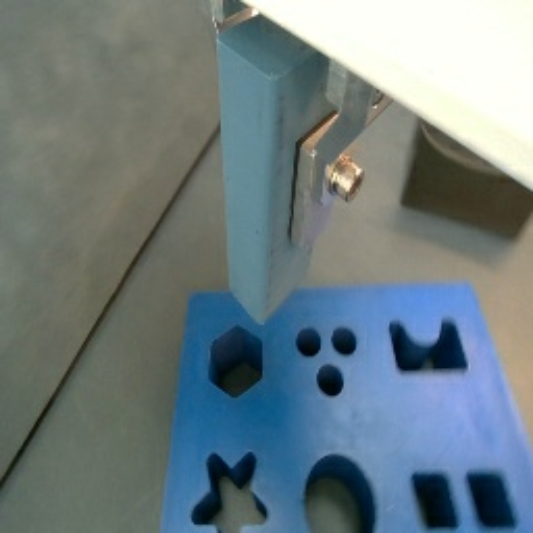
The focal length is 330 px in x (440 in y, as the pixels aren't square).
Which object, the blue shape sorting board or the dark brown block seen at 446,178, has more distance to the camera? the dark brown block
